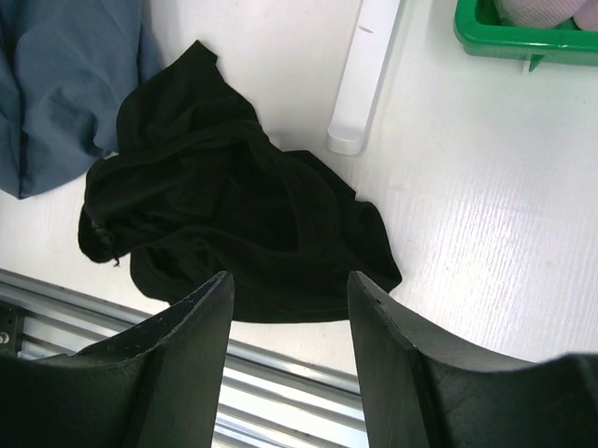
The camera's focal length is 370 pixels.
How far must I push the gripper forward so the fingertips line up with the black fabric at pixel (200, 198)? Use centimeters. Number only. 11.8
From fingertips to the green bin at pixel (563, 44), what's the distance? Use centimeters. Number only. 22.4
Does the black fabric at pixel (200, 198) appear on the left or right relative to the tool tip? left
